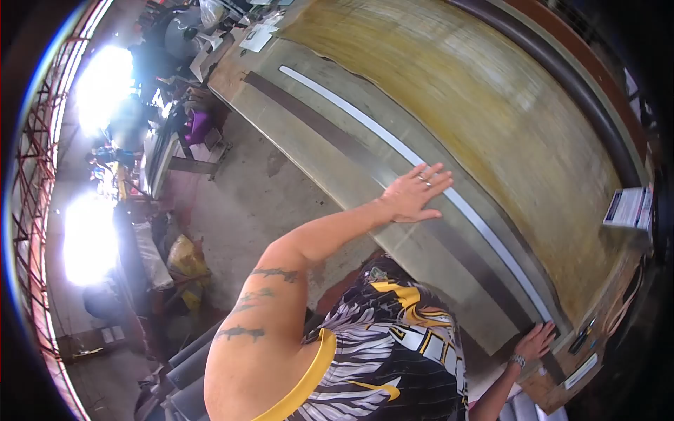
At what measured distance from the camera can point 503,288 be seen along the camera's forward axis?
405 millimetres

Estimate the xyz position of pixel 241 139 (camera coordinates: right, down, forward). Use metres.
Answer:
(-0.907, -0.726, 1.747)

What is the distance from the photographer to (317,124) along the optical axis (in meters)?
0.564

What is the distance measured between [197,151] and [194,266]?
1387mm

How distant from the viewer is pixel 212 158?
1.929m

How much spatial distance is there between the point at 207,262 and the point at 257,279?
2.343m

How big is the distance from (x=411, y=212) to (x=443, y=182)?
0.350 ft

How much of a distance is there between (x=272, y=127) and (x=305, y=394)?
26.92 inches

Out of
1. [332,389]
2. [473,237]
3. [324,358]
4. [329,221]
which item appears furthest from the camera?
[473,237]

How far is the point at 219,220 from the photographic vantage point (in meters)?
1.967

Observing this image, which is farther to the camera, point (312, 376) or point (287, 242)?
point (287, 242)

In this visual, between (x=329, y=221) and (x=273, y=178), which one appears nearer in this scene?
(x=329, y=221)

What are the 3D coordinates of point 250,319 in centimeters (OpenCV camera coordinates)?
(-9.6, 10.9, 20.1)

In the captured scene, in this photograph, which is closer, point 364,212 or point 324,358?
point 324,358

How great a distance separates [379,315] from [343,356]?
17.4cm

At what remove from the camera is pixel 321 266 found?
1.545 metres

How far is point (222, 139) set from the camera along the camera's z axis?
6.030 ft

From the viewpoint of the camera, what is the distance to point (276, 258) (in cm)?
31.9

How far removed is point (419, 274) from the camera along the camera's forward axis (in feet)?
1.627

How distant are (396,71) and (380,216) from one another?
402 millimetres

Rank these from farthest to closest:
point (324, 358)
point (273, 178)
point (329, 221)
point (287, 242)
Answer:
point (273, 178)
point (329, 221)
point (287, 242)
point (324, 358)

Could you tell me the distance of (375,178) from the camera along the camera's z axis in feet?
1.703

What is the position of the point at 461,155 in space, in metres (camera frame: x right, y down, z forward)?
(0.289, -0.149, 0.439)
